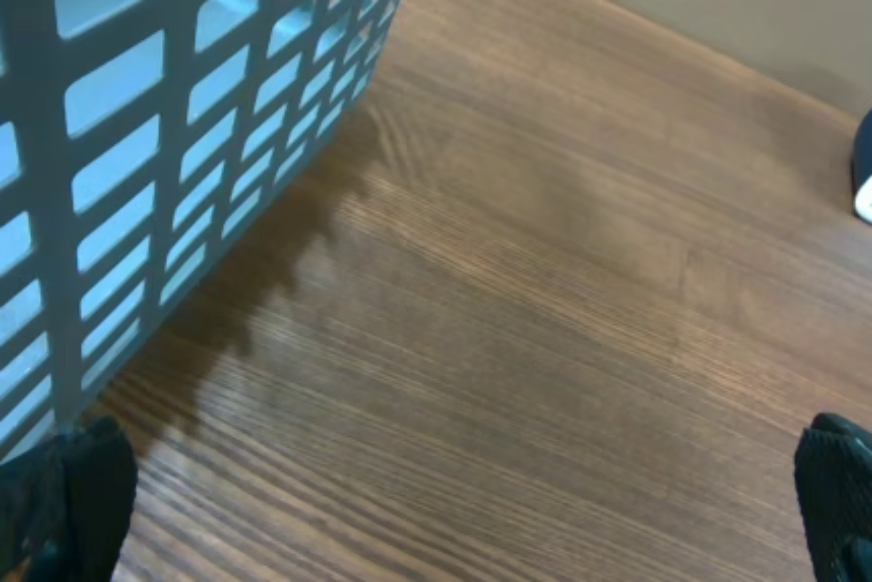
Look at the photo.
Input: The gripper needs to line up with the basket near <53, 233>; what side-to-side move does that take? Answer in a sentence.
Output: Centering the tool tip on the basket near <53, 233> calls for a sideways translation of 84 millimeters to the left.
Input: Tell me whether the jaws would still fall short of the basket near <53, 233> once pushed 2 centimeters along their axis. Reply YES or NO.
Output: YES.
